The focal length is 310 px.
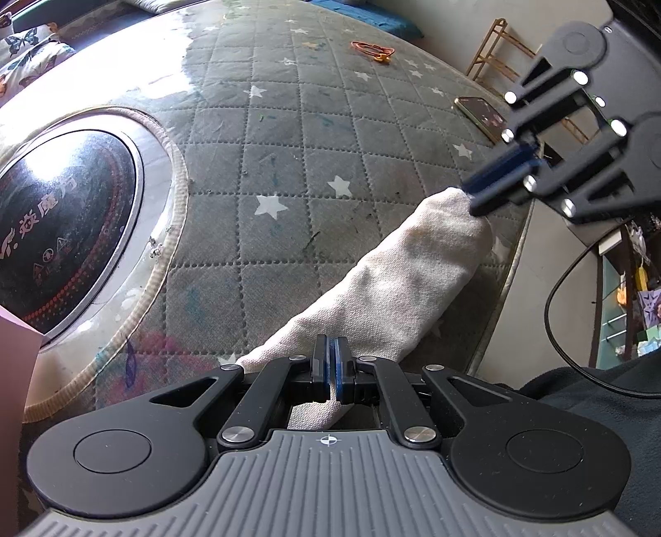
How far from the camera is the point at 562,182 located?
0.452 feet

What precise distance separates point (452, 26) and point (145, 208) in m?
2.245

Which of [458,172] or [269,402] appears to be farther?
[458,172]

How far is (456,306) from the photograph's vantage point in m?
0.257

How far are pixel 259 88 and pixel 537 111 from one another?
0.317 m

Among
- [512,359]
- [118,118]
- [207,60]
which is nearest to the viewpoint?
[118,118]

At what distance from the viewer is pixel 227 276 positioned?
0.223m

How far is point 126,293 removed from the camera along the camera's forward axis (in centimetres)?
19.8

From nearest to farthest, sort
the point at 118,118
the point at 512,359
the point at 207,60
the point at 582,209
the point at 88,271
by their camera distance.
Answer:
the point at 582,209
the point at 88,271
the point at 118,118
the point at 207,60
the point at 512,359

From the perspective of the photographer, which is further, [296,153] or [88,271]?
[296,153]

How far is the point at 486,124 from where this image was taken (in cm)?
40.5

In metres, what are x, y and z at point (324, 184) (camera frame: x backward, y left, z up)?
(-0.281, 0.008, 0.080)

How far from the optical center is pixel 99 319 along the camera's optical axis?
0.184 m

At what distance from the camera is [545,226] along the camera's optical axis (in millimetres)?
1488

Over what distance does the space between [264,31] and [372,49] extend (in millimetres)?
199

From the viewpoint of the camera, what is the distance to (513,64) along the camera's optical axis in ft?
4.761

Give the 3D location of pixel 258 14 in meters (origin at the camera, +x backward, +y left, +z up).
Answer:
(-0.468, 0.153, 0.534)

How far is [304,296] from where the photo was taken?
22.9cm

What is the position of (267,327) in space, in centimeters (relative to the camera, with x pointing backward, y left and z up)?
(-21.3, 4.5, -4.0)

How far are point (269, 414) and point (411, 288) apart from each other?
0.142 metres

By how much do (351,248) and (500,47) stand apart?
2134mm

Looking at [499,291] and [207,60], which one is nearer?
[499,291]

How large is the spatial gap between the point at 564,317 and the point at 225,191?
162.9 centimetres
